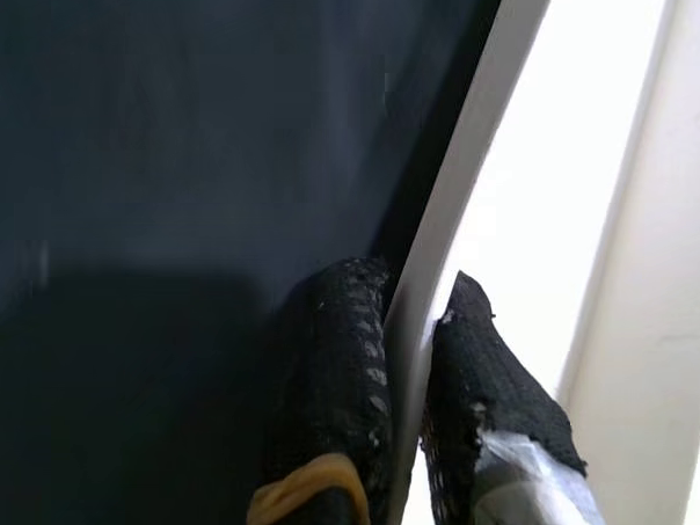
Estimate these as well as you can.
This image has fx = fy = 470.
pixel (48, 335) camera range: 8.6 cm.
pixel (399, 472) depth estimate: 6.8 cm.
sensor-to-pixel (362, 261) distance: 10.0 cm.
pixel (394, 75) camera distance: 11.1 cm.
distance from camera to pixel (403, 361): 7.5 cm.
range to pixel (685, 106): 16.7 cm.
